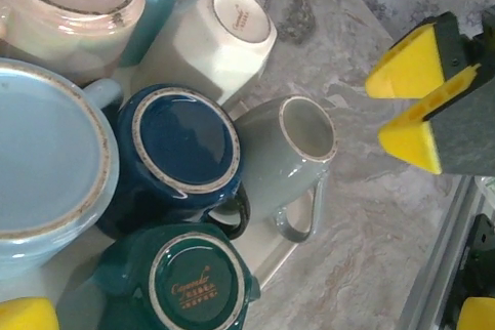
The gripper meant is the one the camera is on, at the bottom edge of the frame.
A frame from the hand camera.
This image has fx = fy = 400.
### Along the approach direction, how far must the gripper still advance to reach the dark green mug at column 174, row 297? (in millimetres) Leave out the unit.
61

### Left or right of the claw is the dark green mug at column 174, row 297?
left

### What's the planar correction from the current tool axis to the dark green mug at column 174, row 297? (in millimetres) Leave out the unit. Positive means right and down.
(-34, 51)

